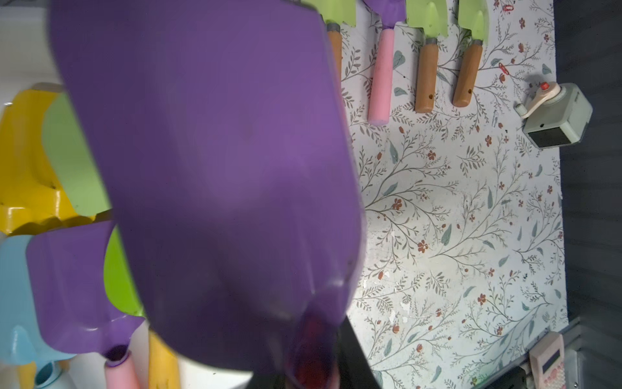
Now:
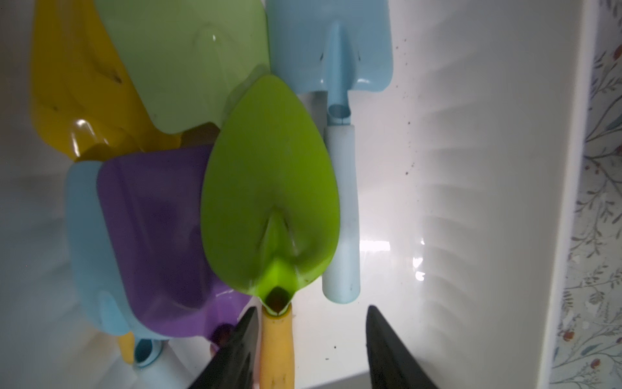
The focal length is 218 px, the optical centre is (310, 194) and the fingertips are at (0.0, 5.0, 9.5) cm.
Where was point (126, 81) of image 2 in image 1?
[59, 188]
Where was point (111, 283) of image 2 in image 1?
[26, 319]
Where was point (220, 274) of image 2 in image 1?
[116, 304]
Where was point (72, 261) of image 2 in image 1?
out of view
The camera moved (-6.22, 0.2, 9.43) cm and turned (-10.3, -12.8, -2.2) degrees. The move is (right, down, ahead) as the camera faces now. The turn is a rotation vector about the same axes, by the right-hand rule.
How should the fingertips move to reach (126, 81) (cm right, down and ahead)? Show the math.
Same point in image 1: (59, 188)
Lens distortion: small, but non-square pixels can throw off triangulation
Estimated depth ≈ 8.7 cm
Right of the camera ≈ -7.4 cm
Down from the camera ≈ -4.2 cm
From the fingertips = (right, down, depth) - fingertips = (-7.4, -4.2, 8.7) - (0.0, 5.0, 9.5) = (-7.4, -9.2, -0.8) cm
Is that point where the fingertips would close? no
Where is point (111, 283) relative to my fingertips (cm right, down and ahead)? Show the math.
Same point in image 1: (26, 319)
Lens distortion: small, but non-square pixels can throw off triangulation
Estimated depth ≈ 10.1 cm
Right of the camera ≈ -9.2 cm
Down from the camera ≈ 3.9 cm
From the fingertips = (right, down, depth) - fingertips = (-9.2, 3.9, 10.1) - (0.0, 5.0, 9.5) = (-9.2, -1.1, 0.6) cm
Is that point where the fingertips would close? no
